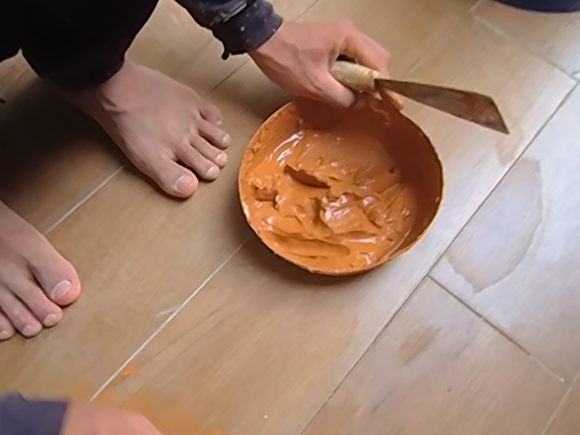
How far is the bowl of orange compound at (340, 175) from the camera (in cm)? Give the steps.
Edges: (237, 186), (443, 186)
True size ~ 19.8 cm
Apparent size = 443 - 237 = 206 px
Focal length ~ 470 px
Distance = focal length * true size / apparent size = 470 * 19.8 / 206 = 45.2 cm
